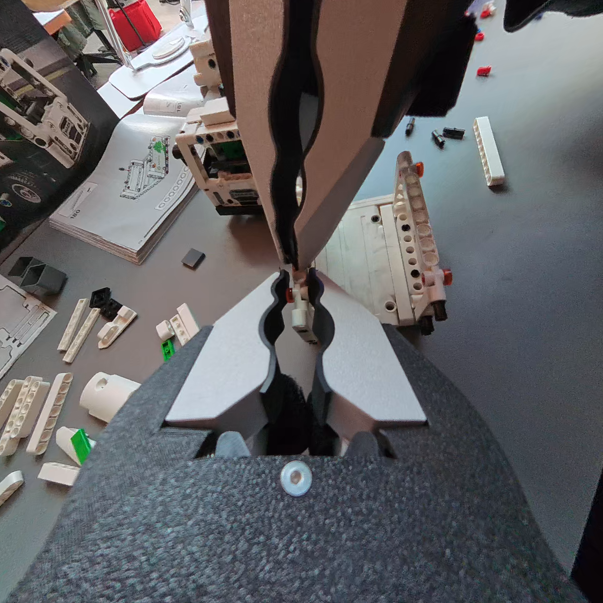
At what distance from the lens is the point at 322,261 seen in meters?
0.17

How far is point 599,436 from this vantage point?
116 mm

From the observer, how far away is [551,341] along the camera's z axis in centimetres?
13.5

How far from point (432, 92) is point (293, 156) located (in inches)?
2.21

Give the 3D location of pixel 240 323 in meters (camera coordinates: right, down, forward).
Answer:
(-0.023, 0.008, 0.096)

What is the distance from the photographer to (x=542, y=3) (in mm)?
121

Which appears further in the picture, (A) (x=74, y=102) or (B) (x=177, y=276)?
(A) (x=74, y=102)

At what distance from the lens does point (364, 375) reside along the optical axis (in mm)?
76

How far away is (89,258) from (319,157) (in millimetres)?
283

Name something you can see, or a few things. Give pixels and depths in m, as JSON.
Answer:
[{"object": "partly built white truck cab", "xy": [223, 168], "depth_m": 0.195}, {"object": "white panel assembly", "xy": [375, 247], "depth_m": 0.167}, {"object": "long white beam", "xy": [489, 151], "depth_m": 0.187}, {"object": "instruction booklet", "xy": [128, 181], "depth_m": 0.297}, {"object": "grey table", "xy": [523, 292], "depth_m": 0.149}, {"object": "dark box", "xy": [29, 111], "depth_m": 0.276}]

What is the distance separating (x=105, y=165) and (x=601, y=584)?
0.51m

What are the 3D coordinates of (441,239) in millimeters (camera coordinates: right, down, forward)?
(96, -43, 176)

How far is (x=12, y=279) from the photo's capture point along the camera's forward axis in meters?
0.28

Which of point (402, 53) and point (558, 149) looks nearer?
point (402, 53)

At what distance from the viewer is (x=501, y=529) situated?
0.05 metres

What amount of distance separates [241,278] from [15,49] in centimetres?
34.0

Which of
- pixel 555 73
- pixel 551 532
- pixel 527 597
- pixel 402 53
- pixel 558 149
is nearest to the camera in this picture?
pixel 527 597

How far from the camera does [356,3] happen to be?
0.228 ft
